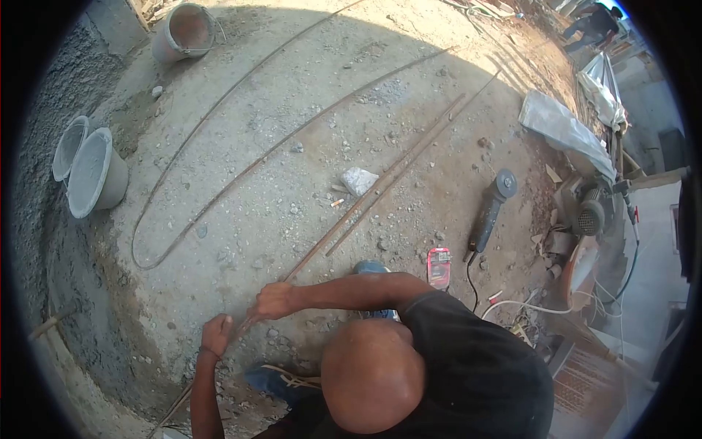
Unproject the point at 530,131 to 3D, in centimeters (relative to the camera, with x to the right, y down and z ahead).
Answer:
(81.7, -43.7, 73.4)

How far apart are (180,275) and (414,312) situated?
56.7 cm

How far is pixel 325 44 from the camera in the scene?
0.586 meters

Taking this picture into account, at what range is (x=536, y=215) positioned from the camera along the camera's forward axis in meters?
0.691

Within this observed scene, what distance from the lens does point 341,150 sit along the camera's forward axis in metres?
0.597

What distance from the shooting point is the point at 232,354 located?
52.0 centimetres

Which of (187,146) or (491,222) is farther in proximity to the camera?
(491,222)

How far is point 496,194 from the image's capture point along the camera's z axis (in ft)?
1.988

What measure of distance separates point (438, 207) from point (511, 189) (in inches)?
10.67

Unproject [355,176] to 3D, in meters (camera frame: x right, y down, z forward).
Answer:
(0.002, -0.123, 0.553)

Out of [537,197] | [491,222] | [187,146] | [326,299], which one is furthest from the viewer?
[537,197]

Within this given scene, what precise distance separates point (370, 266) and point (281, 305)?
220 mm

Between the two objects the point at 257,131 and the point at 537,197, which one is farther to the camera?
the point at 537,197

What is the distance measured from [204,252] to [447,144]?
788 mm

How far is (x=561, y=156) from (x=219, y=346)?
1.534 meters

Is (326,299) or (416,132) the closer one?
(326,299)

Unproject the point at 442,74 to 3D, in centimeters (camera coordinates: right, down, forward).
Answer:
(33.9, -58.2, 67.0)

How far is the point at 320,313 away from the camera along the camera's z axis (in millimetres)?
548

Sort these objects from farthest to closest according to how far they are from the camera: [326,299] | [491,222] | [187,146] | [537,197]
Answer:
[537,197], [491,222], [187,146], [326,299]

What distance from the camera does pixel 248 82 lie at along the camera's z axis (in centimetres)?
52.6

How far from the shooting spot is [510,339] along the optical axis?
0.165m

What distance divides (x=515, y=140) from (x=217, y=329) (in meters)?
1.213

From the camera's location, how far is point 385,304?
1.089ft
